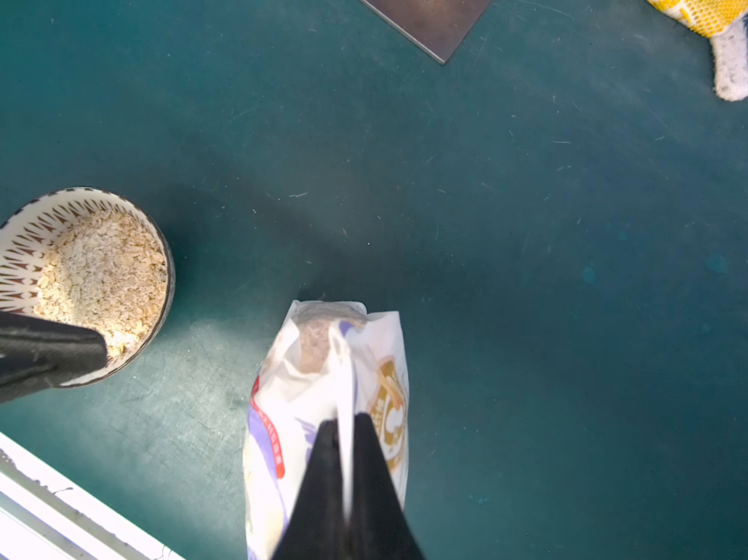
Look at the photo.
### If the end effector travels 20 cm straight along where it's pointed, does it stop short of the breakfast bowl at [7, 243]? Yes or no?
no

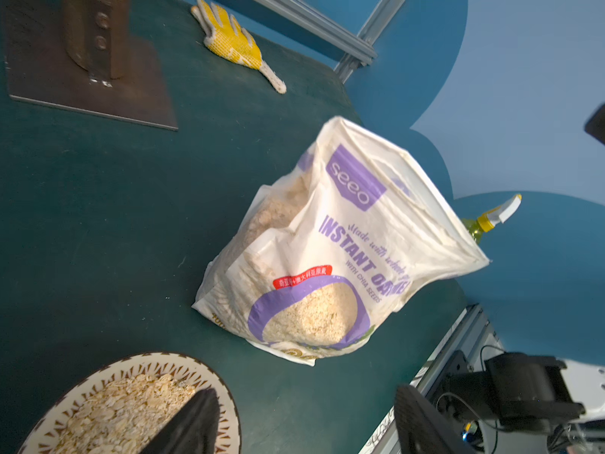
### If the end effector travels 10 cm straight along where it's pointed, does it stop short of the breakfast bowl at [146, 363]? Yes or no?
no

